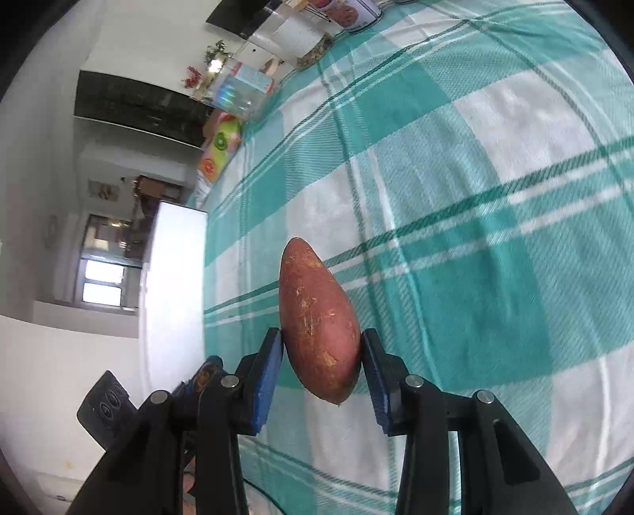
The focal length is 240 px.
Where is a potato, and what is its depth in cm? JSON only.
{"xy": [317, 317], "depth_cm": 10.1}
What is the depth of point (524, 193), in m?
0.087
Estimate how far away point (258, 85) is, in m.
0.281
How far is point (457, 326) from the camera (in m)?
0.108
